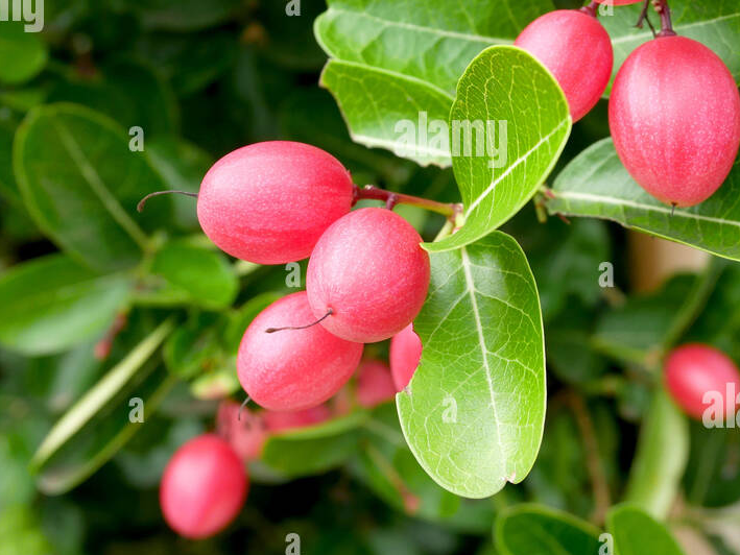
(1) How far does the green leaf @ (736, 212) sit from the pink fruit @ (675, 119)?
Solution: 2.0 cm.
